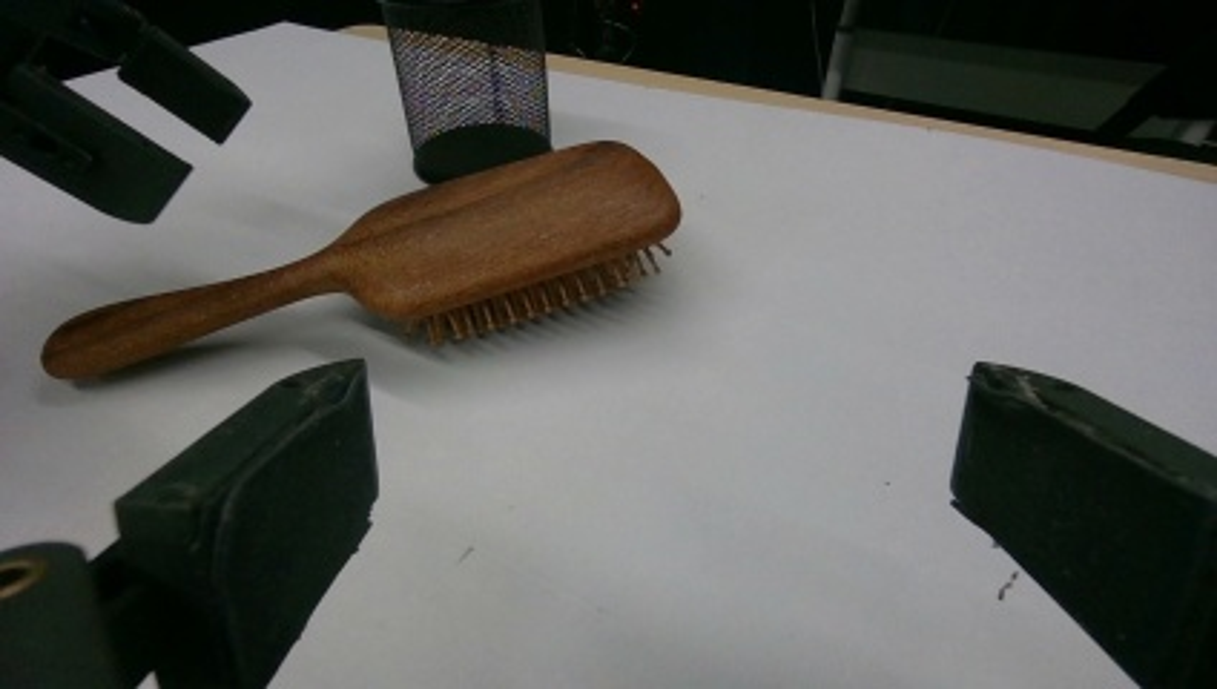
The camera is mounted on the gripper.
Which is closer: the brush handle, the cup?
The brush handle.
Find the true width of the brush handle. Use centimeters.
~1.8 centimeters.
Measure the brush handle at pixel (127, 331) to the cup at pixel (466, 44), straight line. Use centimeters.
~18.7 centimeters.
